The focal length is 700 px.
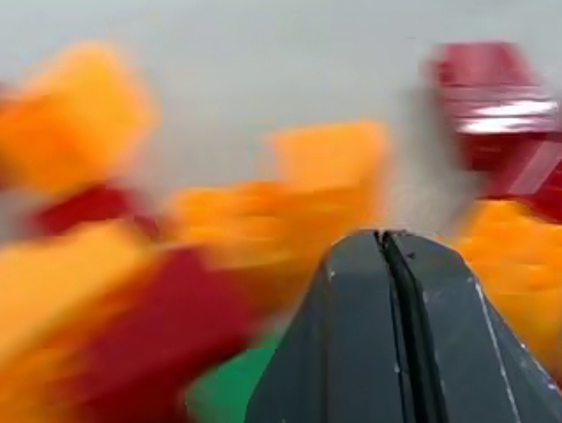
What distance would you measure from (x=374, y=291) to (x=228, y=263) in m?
0.099

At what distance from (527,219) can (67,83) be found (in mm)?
135

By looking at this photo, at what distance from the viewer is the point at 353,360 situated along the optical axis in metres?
0.066

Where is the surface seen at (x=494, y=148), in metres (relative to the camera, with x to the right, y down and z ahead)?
(0.067, -0.020, 0.215)

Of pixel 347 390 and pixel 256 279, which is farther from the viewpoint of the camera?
pixel 256 279

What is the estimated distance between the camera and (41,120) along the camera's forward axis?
205 mm

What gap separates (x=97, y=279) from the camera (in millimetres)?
154

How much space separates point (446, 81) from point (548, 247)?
9.5 cm

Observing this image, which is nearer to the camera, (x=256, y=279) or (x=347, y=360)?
(x=347, y=360)

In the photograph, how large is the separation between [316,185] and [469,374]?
0.113 meters

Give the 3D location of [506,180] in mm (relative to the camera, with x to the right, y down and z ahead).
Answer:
(65, -9, 197)

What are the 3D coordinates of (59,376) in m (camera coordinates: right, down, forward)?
(-0.046, 0.035, 0.149)

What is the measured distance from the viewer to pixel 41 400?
0.492ft

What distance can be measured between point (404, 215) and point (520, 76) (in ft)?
0.243

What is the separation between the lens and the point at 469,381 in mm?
63

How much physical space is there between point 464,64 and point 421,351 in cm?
19.6

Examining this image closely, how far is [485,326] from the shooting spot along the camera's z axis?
0.227ft

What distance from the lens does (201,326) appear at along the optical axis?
148mm

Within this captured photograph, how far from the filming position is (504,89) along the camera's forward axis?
230 mm

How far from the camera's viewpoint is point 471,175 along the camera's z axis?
217mm
